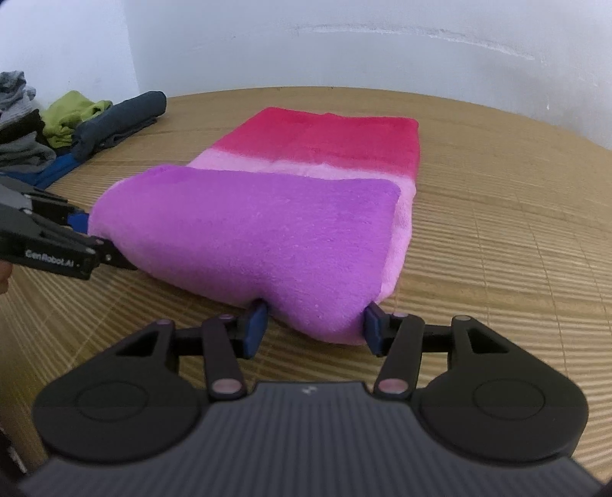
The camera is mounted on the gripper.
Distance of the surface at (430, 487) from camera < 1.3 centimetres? No
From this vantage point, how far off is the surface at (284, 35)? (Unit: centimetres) ~51.7 centimetres
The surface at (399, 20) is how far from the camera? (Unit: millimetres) ~418 millimetres
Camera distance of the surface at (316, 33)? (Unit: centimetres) ~49.6 centimetres
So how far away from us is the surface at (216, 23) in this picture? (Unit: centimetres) ~52.3 centimetres
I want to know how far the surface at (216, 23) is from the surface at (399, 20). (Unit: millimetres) ~461 millimetres
